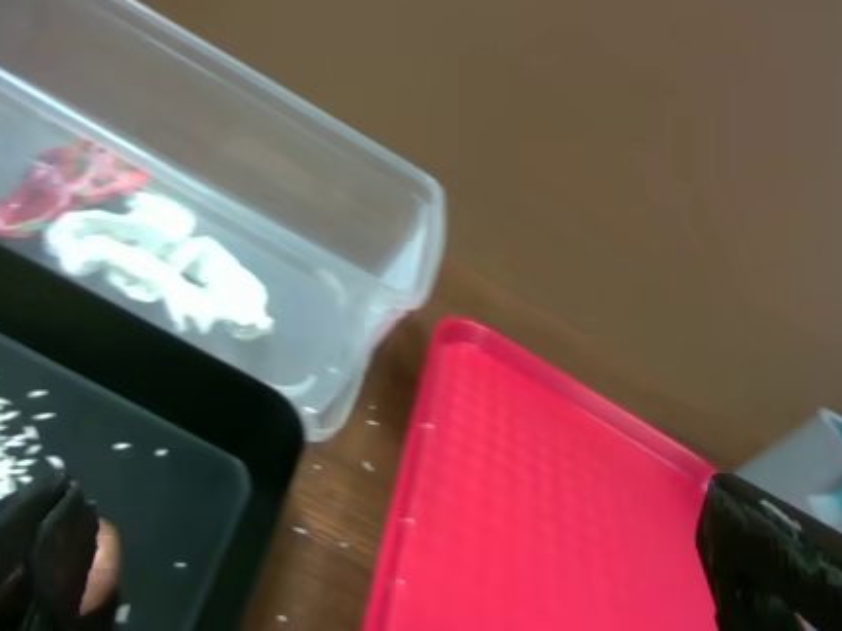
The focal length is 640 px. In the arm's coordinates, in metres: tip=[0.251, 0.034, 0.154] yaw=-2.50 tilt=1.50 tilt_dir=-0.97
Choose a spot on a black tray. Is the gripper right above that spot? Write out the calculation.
Black tray: at (190, 501)
Going straight down, the gripper lands: below the image
Gap right in the image ≈ -0.006 m
Gap up in the image ≈ 0.122 m
Image right, in the arm's axes = (cos(yaw), sin(yaw)) = (cos(-2.50), sin(-2.50)) = (-0.801, -0.598)
Image up, in the arm's axes = (-sin(yaw), cos(yaw)) = (0.598, -0.801)
Move = gap right × image right + gap up × image up = -0.006 × (-0.801, -0.598) + 0.122 × (0.598, -0.801) = (0.078, -0.094) m
Target = tip + move = (0.251, 0.034) + (0.078, -0.094) = (0.329, -0.060) m
Distance to move = √(0.078² + (-0.094)²) = 0.122 m
Lined up (within 0.02 m)? 0.122 ≥ 0.02, so no
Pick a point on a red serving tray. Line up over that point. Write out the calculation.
Red serving tray: at (544, 515)
Going straight down, the gripper lands: below the image
Gap right in the image ≈ 0.201 m
Gap up in the image ≈ 0.197 m
Image right, in the arm's axes = (cos(yaw), sin(yaw)) = (cos(-2.50), sin(-2.50)) = (-0.801, -0.598)
Image up, in the arm's axes = (-sin(yaw), cos(yaw)) = (0.598, -0.801)
Move = gap right × image right + gap up × image up = 0.201 × (-0.801, -0.598) + 0.197 × (0.598, -0.801) = (-0.043, -0.278) m
Target = tip + move = (0.251, 0.034) + (-0.043, -0.278) = (0.208, -0.244) m
Distance to move = √((-0.043)² + (-0.278)²) = 0.281 m
Lined up before the move (within 0.02 m)? 0.281 ≥ 0.02, so no
